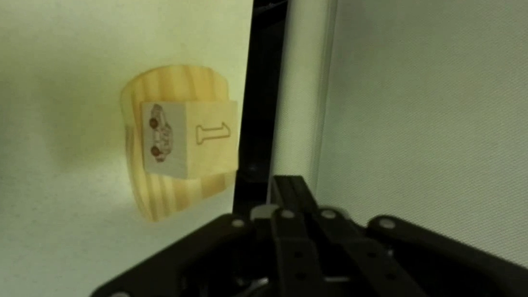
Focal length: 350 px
Depth check: which is nearer the camera, the rounded yellowish wooden slab at column 176, row 83 or the pale cubic wooden block at column 189, row 141?
the pale cubic wooden block
Does the pale cubic wooden block at column 189, row 141 fit in 0.7 inches of space side to side? Reply YES or NO.
NO
In three-dimensional space, how far apart are the pale cubic wooden block at column 189, row 141 and the rounded yellowish wooden slab at column 176, row 83, in inches?
about 1.7 inches
